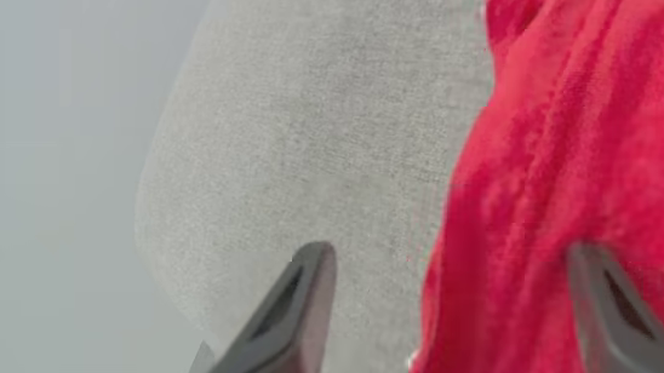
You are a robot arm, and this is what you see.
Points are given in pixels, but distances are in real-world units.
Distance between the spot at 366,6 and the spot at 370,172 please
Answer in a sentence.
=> The estimated distance from the spot at 370,172 to the spot at 366,6 is 9cm.
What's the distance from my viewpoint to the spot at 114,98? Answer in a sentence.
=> The spot at 114,98 appears at a camera distance of 69cm.
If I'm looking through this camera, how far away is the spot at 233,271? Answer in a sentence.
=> Seen from the camera, the spot at 233,271 lies at a depth of 32cm.
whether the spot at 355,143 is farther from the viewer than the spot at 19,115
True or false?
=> False.
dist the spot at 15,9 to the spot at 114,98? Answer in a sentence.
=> The estimated distance from the spot at 114,98 to the spot at 15,9 is 12cm.
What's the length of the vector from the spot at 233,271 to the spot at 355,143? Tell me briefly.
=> Straight-line distance, the spot at 233,271 to the spot at 355,143: 11cm.
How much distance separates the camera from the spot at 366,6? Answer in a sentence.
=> From where the picture was taken, the spot at 366,6 is about 29cm away.
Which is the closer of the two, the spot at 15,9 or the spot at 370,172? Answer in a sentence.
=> Of the spot at 15,9 and the spot at 370,172, the lower depth value goes to the spot at 370,172.
